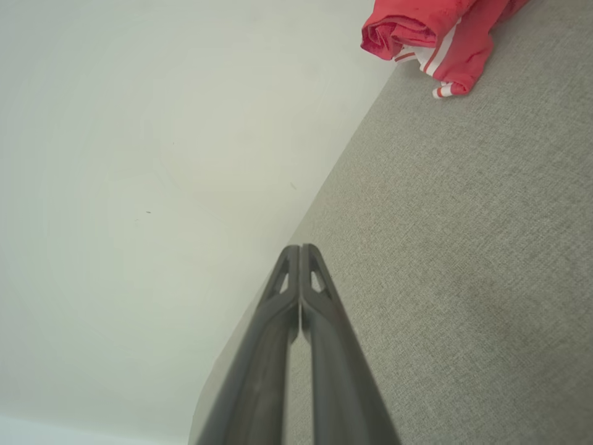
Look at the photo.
ok so the garment and the spot at (x=384, y=167), which one is further away from the camera in this shot
Answer: The spot at (x=384, y=167) sits farther back.
